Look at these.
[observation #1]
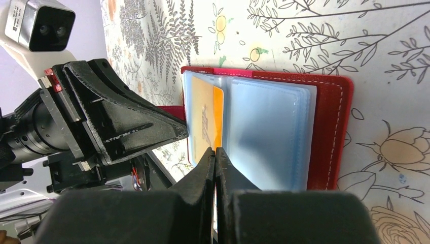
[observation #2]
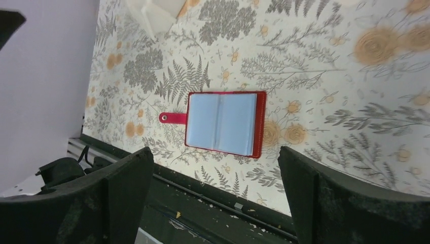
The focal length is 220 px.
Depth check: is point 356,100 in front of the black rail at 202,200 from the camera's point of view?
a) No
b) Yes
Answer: b)
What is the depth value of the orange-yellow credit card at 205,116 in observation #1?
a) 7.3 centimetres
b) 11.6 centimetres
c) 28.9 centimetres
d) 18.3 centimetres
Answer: d)
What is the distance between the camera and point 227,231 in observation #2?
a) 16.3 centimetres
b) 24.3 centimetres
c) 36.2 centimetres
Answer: c)
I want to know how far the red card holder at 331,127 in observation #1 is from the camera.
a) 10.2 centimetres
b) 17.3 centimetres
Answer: a)
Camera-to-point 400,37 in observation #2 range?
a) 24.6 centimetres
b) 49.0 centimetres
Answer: a)
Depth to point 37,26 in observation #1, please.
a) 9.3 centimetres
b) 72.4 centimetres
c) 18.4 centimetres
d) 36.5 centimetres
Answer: c)
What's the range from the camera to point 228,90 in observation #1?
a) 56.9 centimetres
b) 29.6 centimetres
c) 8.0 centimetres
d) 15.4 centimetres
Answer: d)
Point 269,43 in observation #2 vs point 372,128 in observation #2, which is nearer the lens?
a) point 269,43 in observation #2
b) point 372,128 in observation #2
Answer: b)
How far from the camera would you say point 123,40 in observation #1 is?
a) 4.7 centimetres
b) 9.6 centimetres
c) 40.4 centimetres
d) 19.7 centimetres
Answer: c)
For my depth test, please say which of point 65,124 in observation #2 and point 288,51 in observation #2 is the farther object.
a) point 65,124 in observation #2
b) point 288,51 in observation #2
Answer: a)
